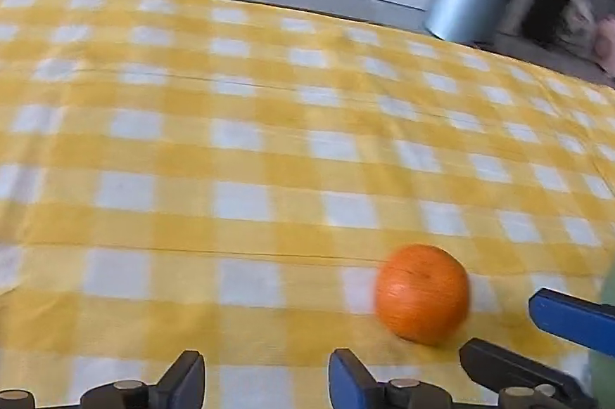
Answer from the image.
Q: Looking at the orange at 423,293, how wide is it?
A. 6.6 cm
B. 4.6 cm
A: B
